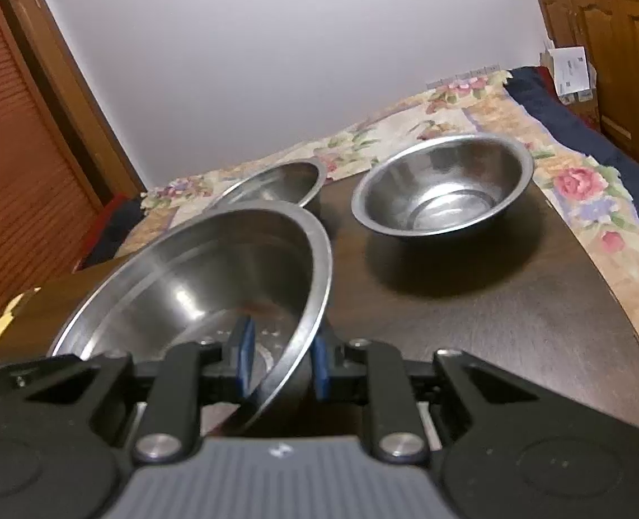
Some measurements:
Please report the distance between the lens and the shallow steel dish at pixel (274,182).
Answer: 15.9 in.
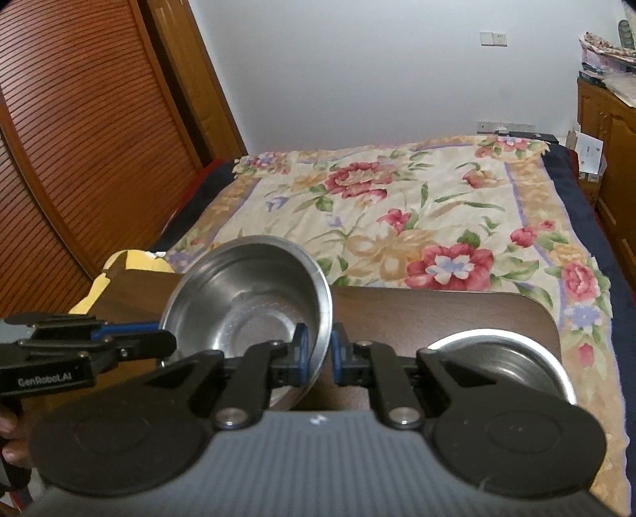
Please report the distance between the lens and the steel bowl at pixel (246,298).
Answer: 7.8 in.
